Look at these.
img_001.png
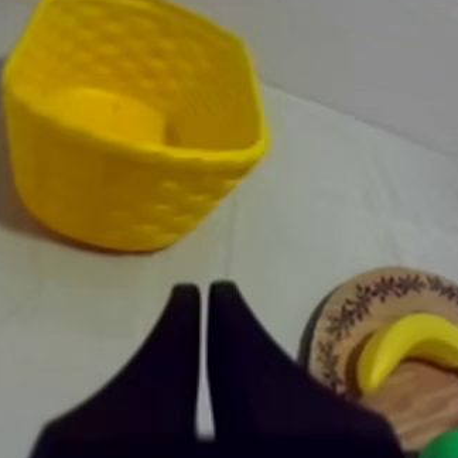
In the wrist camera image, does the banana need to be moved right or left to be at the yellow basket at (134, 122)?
left
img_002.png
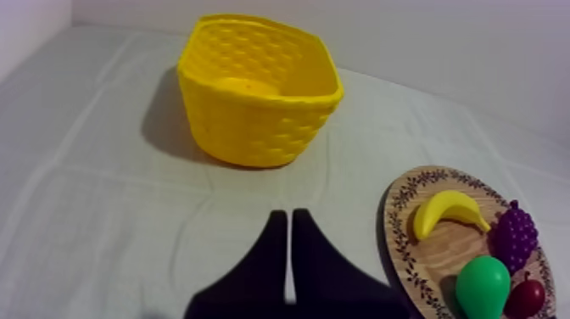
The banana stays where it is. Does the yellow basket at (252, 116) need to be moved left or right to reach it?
right
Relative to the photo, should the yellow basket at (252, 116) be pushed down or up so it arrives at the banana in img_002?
down
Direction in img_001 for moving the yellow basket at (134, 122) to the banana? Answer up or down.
down
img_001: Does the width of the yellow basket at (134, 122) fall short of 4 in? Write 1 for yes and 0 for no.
0
